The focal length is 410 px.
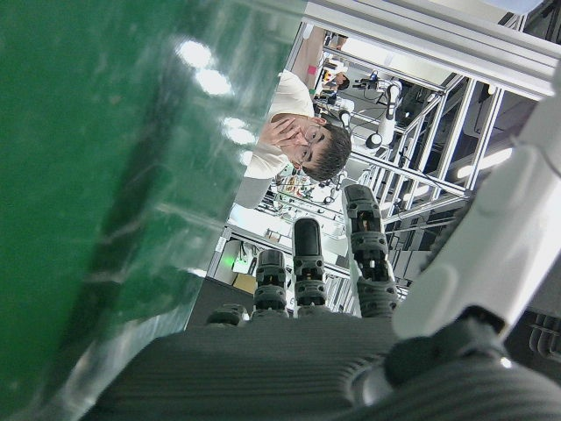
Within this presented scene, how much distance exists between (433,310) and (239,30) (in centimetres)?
11.2

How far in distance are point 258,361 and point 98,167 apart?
0.06m

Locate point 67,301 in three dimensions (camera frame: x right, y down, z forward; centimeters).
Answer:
(-5.5, 2.3, 10.5)

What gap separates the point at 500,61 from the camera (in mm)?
492

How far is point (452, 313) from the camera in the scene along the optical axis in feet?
0.28

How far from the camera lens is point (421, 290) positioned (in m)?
0.09

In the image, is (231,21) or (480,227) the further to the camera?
(231,21)

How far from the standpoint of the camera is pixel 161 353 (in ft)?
0.34

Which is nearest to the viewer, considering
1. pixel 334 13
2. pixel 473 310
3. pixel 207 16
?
pixel 473 310

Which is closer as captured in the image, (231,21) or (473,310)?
(473,310)

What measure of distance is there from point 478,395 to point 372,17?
50.4 centimetres

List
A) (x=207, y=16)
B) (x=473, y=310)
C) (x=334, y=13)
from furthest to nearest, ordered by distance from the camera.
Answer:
(x=334, y=13)
(x=207, y=16)
(x=473, y=310)

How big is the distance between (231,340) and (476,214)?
0.223ft

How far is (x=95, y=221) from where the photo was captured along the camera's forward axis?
0.10 metres

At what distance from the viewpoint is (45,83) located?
99 mm

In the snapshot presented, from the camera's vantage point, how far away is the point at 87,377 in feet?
0.40

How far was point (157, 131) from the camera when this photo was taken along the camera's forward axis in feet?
0.36

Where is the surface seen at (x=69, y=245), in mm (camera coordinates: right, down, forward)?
(-54, 8, 103)

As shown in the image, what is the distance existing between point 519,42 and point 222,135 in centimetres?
48.0

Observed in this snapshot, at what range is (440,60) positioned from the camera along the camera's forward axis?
0.50m

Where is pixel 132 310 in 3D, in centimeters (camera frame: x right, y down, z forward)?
(-5.2, 3.4, 14.2)

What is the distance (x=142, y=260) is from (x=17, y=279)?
0.04m
